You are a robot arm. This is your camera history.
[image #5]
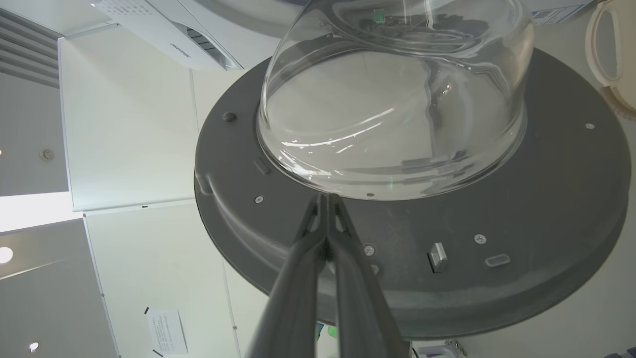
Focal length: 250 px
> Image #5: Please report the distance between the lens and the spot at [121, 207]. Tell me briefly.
902 millimeters, roughly.
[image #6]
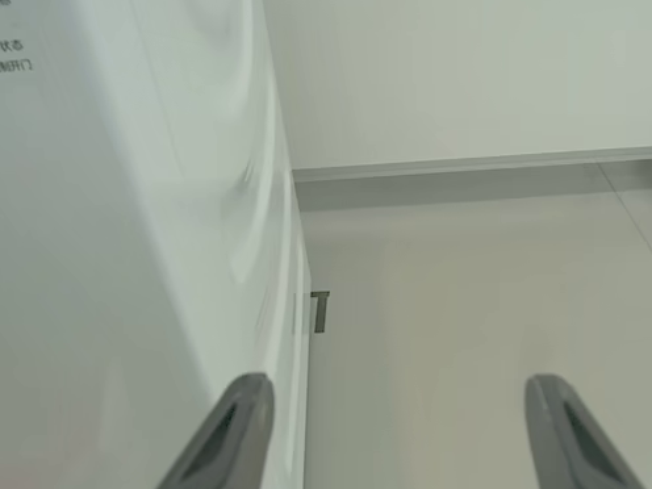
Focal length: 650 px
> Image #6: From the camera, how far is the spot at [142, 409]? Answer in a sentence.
I'd estimate 301 millimeters.
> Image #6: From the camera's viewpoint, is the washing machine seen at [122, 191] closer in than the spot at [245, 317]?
yes
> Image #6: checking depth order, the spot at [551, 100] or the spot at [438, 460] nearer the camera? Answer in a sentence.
The spot at [438, 460] is in front.
